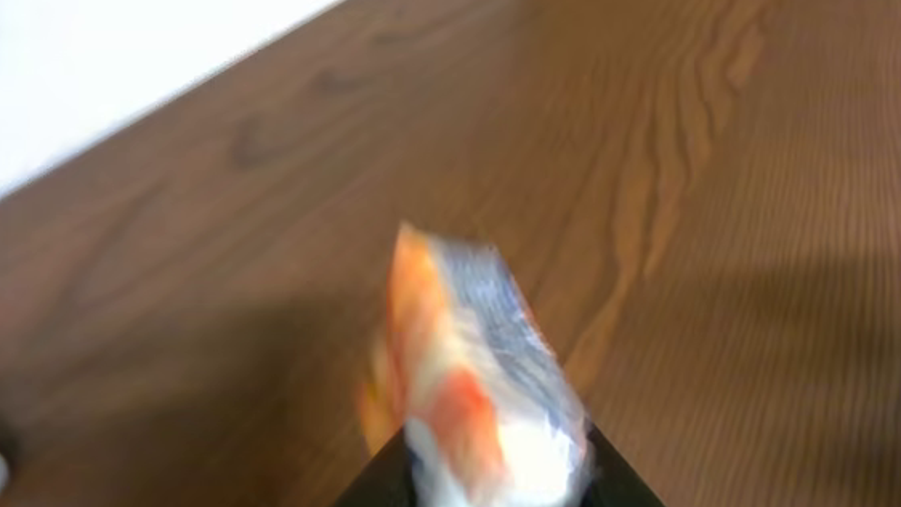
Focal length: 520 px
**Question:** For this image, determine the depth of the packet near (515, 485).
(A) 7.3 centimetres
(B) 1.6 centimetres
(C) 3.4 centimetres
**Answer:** (A)

